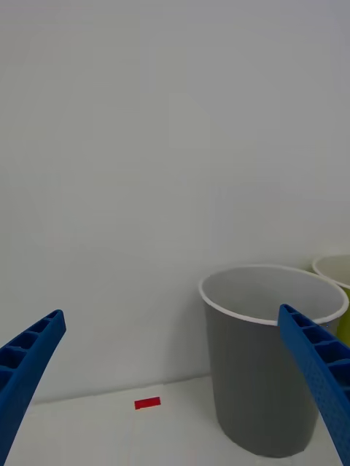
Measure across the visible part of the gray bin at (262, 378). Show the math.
Actual size ≈ 28.6 cm
Edge pixels: (233, 441), (281, 266)
Size in the image = √((281 − 233)² + (441 − 266)²) = 181 px
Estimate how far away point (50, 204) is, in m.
0.441
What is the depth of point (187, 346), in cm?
54.8
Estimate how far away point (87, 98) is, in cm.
41.8
